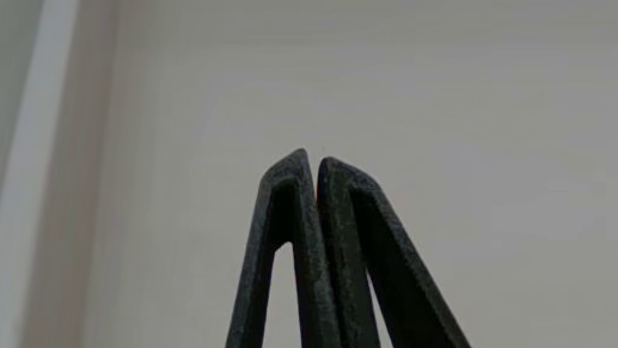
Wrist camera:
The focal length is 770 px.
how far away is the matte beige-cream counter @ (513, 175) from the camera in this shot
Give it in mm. Around 328 millimeters.
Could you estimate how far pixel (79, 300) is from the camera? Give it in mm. It's 273 millimeters away.
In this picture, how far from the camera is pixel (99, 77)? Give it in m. Looks like 0.338 meters.
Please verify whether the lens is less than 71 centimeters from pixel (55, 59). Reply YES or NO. YES
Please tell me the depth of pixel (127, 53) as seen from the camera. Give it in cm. About 37.0 centimeters from the camera.
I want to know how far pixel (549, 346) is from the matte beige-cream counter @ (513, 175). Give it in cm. About 8.0 centimeters.
